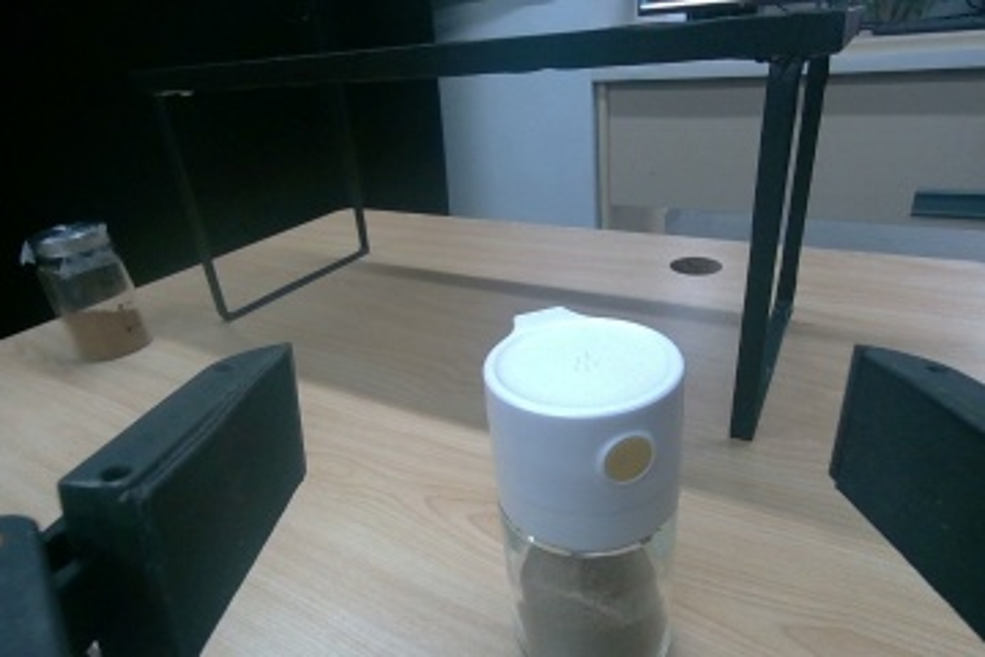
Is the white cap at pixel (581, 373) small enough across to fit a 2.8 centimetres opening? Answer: No.
